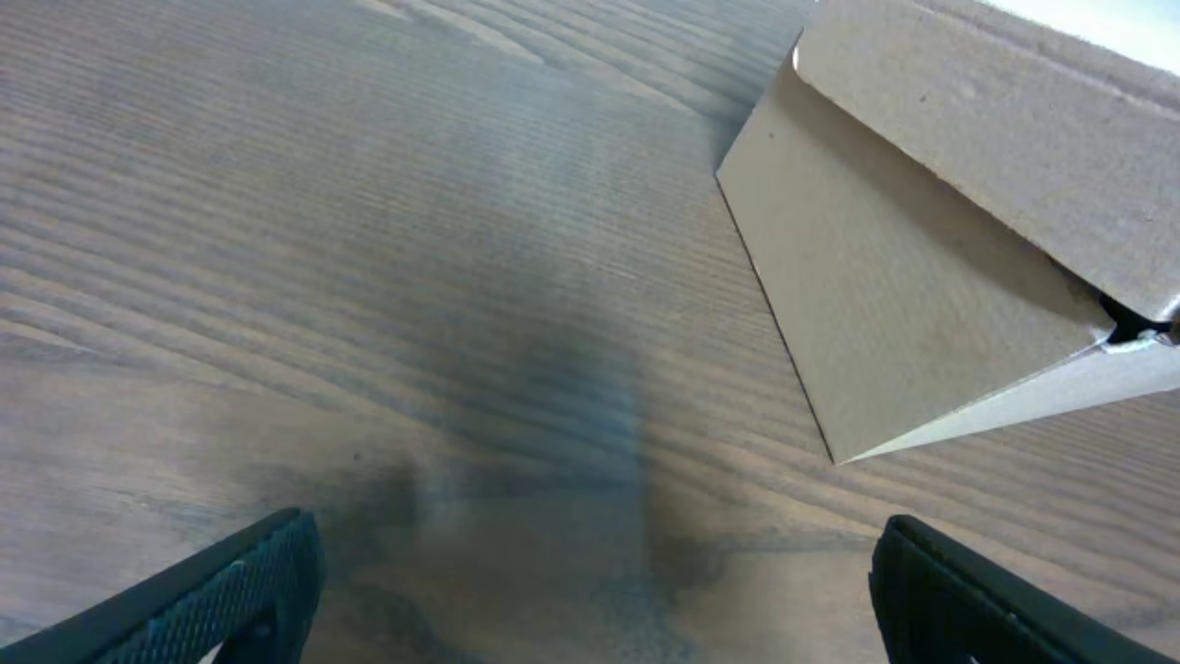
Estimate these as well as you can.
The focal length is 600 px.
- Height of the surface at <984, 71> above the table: 11 cm.
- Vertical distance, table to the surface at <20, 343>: 0 cm.
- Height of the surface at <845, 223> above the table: 5 cm.
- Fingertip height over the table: 9 cm.
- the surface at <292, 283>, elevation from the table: 0 cm.
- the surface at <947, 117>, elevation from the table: 10 cm.
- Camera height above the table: 18 cm.
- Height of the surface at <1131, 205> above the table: 12 cm.
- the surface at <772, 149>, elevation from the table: 4 cm.
